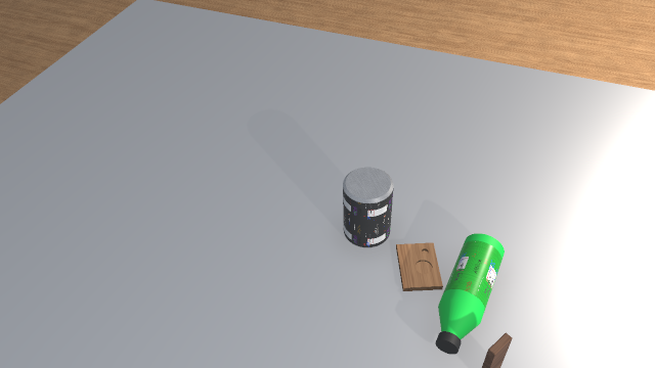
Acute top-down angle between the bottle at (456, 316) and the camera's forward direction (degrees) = 28°
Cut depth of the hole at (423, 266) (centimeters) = 0.3 cm
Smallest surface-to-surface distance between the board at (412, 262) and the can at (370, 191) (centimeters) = 1.9 cm
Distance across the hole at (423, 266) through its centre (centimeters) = 2.6 cm
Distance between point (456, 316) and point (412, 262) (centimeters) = 13.2 cm
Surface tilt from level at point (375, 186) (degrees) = 0°
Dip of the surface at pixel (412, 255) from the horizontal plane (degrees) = 0°
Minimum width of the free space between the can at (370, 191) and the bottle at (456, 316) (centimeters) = 11.2 cm
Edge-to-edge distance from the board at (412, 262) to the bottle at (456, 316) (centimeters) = 1.2 cm
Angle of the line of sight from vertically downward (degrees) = 45°
